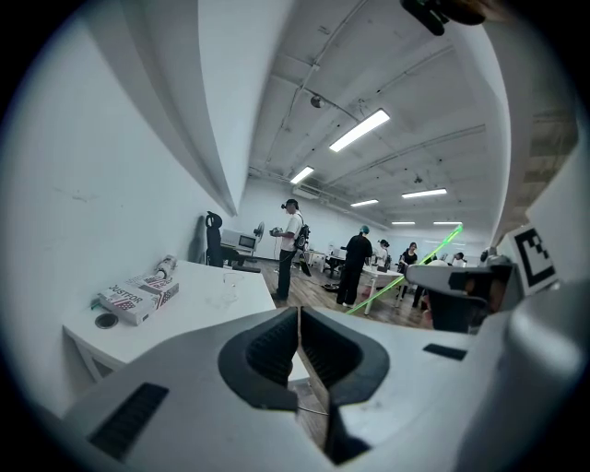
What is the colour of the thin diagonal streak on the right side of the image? Bright green
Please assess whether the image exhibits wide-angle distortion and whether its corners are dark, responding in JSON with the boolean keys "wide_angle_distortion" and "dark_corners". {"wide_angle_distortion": true, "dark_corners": true}
what is distance between the spot @ (229, 280) and the spot at pixel (167, 230) 0.52 metres
What's the depth of the spot @ (229, 280) in this frame? 0.50 metres
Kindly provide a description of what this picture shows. The picture presents a fisheye view from above a gripper of a large room in which several people stand or work near tables, with a table bearing a printed box on the left.
How much farther off is the spot at pixel (278, 185) than the spot at pixel (235, 302)? 4.64 metres
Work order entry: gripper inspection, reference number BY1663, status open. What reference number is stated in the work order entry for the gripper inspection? The reference number stated is BY1663.
So which is further, the spot at pixel (365, 251) or the spot at pixel (417, 187)? the spot at pixel (417, 187)
